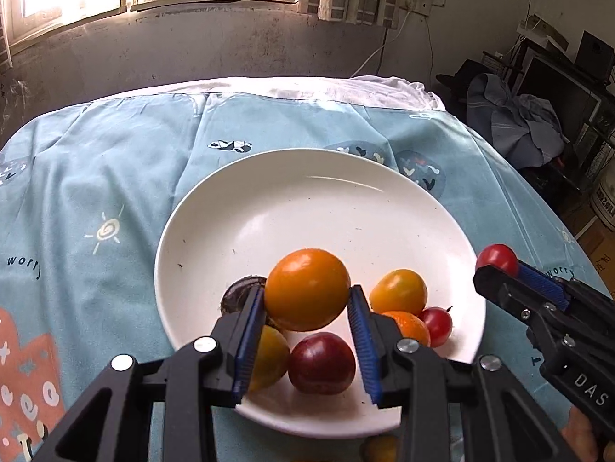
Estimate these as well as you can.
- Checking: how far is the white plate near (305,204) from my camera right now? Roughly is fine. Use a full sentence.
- The white plate near (305,204) lies at roughly 0.26 m from the camera.
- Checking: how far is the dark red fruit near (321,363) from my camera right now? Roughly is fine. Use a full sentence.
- The dark red fruit near (321,363) lies at roughly 0.14 m from the camera.
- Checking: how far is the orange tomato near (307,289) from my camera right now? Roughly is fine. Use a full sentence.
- The orange tomato near (307,289) lies at roughly 0.11 m from the camera.
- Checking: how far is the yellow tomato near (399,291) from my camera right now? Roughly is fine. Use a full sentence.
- The yellow tomato near (399,291) lies at roughly 0.18 m from the camera.
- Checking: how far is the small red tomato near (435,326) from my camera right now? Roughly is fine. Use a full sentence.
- The small red tomato near (435,326) lies at roughly 0.17 m from the camera.
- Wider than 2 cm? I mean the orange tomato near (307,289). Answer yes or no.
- Yes
